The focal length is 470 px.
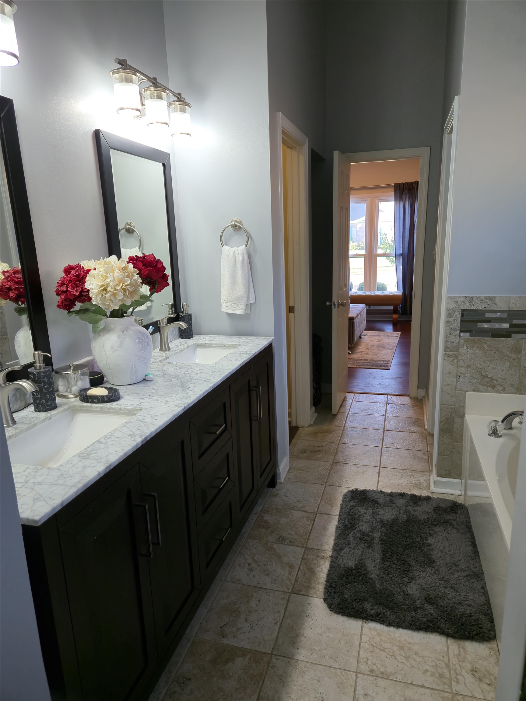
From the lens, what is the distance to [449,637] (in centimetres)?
173

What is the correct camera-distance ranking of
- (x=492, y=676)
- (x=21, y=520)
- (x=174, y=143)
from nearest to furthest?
(x=21, y=520) < (x=492, y=676) < (x=174, y=143)

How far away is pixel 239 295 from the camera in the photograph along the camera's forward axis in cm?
258

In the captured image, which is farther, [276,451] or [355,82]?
[355,82]

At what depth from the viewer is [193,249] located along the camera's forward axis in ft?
8.87

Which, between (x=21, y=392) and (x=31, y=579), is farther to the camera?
(x=21, y=392)

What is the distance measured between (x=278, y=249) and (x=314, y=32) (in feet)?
6.24

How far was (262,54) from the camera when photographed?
2.35 m

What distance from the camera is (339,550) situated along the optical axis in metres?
2.21

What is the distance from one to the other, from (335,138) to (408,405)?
2.33 metres

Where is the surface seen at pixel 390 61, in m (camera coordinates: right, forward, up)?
(1.00, 3.70, 2.26)

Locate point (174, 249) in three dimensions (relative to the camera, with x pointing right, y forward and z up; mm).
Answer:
(-493, 2635, 566)

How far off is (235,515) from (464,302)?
5.12ft

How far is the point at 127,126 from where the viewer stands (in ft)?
7.19

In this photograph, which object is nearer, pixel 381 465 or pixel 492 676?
pixel 492 676

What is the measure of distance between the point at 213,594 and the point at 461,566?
3.53 ft

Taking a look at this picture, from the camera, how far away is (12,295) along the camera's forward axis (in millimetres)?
1551

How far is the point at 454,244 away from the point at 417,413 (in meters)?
1.83

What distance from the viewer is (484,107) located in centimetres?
222

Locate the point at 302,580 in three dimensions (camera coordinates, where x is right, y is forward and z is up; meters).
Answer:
(0.17, 2.04, -0.99)

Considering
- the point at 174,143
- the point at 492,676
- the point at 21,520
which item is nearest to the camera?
the point at 21,520

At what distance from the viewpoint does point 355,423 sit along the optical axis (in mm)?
3715

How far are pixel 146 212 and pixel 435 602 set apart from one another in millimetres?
2170
